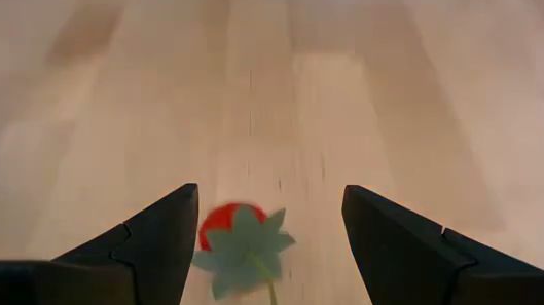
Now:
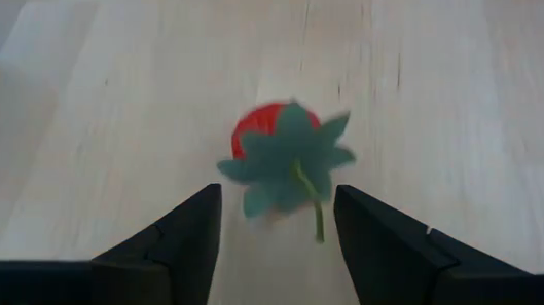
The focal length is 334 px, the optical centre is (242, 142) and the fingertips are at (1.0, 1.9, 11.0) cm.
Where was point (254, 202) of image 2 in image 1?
[221, 286]
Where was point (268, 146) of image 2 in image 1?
[229, 238]
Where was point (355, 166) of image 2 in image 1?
[297, 247]
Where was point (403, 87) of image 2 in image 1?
[327, 181]
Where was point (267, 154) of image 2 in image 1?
[228, 245]
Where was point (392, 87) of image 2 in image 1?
[319, 181]
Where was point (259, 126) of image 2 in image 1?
[220, 224]
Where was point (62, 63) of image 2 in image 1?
[44, 176]
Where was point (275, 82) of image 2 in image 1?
[229, 183]
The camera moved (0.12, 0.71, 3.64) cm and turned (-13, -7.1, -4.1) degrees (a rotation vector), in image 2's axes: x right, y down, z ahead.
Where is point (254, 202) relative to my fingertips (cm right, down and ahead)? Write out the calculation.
In image 1: (221, 286)
Lens distortion: small
Without the rotation = (221, 286) rotated by (13, 7.1, 4.1) degrees = (256, 202)
Shift in x = 256 - 254 = 2 px, too small to triangulate
Depth by eye ≈ 12.3 cm
Right of the camera = (x - centre x) * depth / focal length = (254 - 242) * 12.3 / 334 = 0.4 cm
Down from the camera = (y - centre y) * depth / focal length = (202 - 142) * 12.3 / 334 = 2.2 cm
From the fingertips = (right, down, depth) - fingertips = (0.4, 2.2, 12.3) - (1.0, 1.9, 11.0) = (-0.6, 0.3, 1.3) cm
Between the fingers? maybe
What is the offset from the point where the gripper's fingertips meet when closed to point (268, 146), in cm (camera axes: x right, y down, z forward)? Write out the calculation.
In image 1: (229, 238)
Lens distortion: small
Without the rotation = (229, 238) rotated by (13, 7.1, 4.1) degrees = (266, 160)
Shift in y = 160 - 146 = 14 px
Pixels from centre = 160 - 142 = 18 px
Depth = (focal length * move down - pixels from centre * move ahead) / shift = (334 * 0.71 - 18 * 3.64) / 14 = (237.14 - 65.52) / 14 = 171.62 / 14 = 12.3 cm
Right of the camera = (x - centre x) * depth / focal length = (268 - 242) * 12.3 / 334 = 1.0 cm
Down from the camera = (y - centre y) * depth / focal length = (146 - 142) * 12.3 / 334 = 0.1 cm
From the fingertips = (right, down, depth) - fingertips = (1.0, 0.1, 12.3) - (1.0, 1.9, 11.0) = (0.0, -1.8, 1.3) cm
Between the fingers? no
